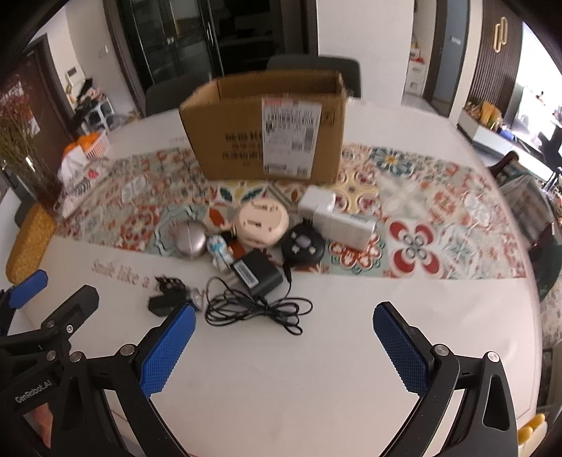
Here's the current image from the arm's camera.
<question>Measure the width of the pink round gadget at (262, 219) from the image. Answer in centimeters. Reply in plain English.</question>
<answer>Measured across, the pink round gadget at (262, 219) comes to 6.9 centimeters.</answer>
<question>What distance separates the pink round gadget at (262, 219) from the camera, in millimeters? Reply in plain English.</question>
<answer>The pink round gadget at (262, 219) sits 271 millimeters from the camera.</answer>
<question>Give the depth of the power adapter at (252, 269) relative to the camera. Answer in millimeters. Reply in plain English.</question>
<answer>The depth of the power adapter at (252, 269) is 240 millimeters.</answer>
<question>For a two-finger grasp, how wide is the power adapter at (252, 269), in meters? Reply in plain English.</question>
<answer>The breadth of the power adapter at (252, 269) is about 0.039 meters.</answer>
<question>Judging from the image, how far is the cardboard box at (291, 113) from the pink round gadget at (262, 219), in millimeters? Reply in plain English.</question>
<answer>The distance from the cardboard box at (291, 113) to the pink round gadget at (262, 219) is 144 millimeters.</answer>
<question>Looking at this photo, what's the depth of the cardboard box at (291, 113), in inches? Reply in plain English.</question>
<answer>The depth of the cardboard box at (291, 113) is 9.5 inches.</answer>
